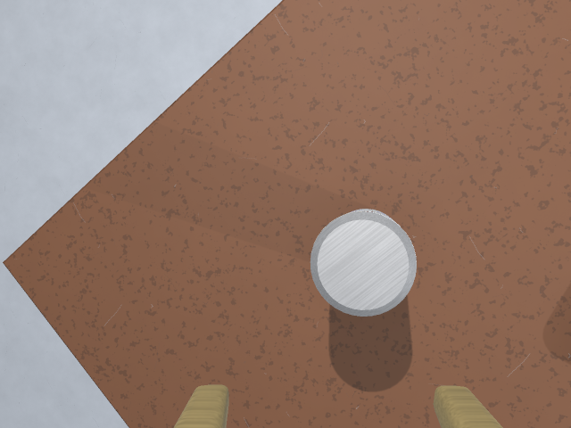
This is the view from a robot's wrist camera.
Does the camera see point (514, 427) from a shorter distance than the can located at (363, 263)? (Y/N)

N

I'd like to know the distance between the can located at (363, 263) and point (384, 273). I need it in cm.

1

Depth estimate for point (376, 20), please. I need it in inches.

15

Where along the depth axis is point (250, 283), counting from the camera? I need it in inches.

16

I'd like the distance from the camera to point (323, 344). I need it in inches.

16

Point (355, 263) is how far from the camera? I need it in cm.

26

